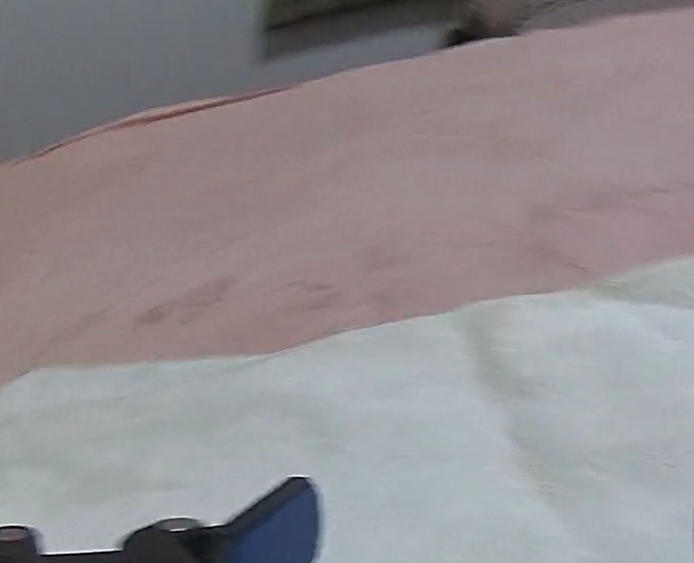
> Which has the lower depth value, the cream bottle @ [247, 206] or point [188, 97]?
I can't see the cream bottle here.
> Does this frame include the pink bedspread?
yep
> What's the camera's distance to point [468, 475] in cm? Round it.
The depth is 18 centimeters.
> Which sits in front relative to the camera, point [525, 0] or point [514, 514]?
The nearer one is point [514, 514].
